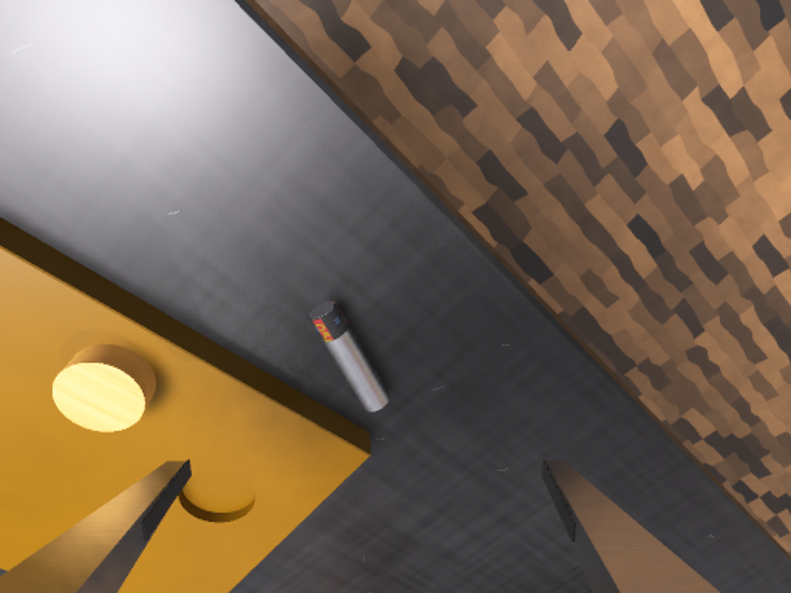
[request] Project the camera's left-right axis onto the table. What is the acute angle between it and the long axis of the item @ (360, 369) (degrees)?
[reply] 66
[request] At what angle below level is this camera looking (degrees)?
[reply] 63
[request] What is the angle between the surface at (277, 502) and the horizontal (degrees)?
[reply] 0
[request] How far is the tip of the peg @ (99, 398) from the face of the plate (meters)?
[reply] 0.010
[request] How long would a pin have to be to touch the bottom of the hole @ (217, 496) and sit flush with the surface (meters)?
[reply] 0.005
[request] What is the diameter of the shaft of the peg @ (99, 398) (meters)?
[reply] 0.027
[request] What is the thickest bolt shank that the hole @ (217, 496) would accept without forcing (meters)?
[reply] 0.029
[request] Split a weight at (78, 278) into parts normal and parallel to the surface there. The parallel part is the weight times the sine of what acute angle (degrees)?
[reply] 89
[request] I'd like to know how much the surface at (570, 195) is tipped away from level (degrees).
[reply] 0
